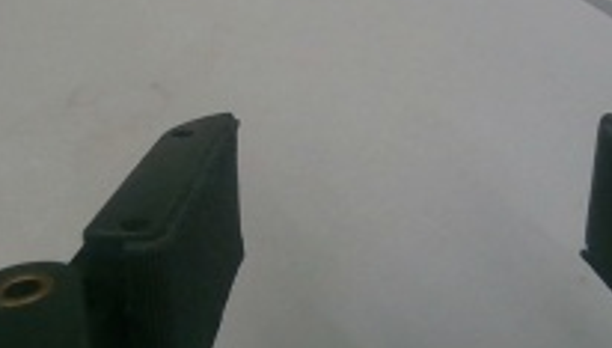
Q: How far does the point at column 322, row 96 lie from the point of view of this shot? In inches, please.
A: 7.4 inches or so.
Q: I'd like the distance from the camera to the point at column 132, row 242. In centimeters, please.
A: I'd estimate 7.0 centimeters.
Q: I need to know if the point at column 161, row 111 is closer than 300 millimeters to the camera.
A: Yes.
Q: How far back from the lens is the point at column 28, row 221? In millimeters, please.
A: 164 millimeters.
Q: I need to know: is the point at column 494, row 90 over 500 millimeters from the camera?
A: No.
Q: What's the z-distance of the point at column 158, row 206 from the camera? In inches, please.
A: The point at column 158, row 206 sits about 3.0 inches away.
